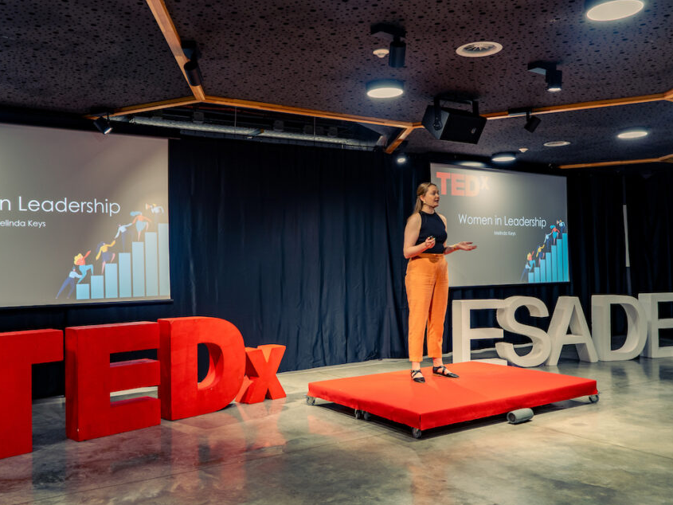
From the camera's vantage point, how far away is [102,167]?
5.07m

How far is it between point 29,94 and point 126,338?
214 centimetres

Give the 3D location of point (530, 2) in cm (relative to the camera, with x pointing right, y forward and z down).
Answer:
(102, 308, -131)

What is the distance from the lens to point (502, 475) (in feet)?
9.49

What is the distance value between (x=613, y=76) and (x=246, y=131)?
3.54 m

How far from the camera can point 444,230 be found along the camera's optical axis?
4.48 m

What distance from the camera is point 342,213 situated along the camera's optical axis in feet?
21.2

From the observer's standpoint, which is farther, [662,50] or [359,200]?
[359,200]

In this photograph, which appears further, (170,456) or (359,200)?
(359,200)

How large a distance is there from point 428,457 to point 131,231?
3358 mm

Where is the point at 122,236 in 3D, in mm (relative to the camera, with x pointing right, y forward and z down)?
(-1935, 5128, -147)

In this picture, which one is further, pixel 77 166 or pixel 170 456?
pixel 77 166

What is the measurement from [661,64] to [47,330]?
14.7 feet

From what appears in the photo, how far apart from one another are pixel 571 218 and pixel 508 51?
514cm

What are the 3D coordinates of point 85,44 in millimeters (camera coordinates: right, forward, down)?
(-1526, 3456, -1267)

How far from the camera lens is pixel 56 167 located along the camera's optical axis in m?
4.87

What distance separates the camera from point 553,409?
4.32 metres

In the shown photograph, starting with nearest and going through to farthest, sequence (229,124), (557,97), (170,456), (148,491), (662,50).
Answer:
1. (148,491)
2. (170,456)
3. (662,50)
4. (557,97)
5. (229,124)

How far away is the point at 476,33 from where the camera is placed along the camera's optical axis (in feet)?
11.4

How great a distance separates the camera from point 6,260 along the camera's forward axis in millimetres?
4638

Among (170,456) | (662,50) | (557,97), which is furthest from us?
(557,97)

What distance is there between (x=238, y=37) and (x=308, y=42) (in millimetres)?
433

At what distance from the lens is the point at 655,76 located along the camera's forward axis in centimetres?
439
